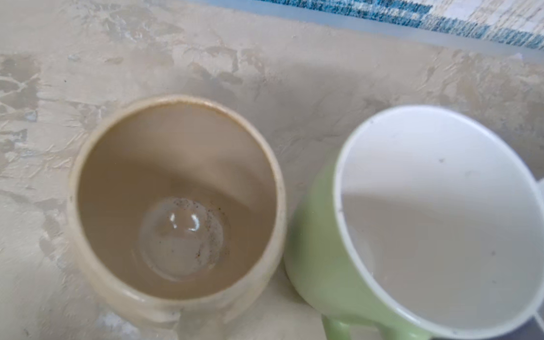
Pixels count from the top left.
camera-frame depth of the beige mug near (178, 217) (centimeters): 20.6
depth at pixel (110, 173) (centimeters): 13.4
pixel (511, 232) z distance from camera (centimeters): 14.9
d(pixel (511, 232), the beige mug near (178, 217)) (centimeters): 16.5
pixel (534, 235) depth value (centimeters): 14.2
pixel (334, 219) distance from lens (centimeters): 12.1
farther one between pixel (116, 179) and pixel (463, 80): pixel (463, 80)
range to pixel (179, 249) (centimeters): 19.7
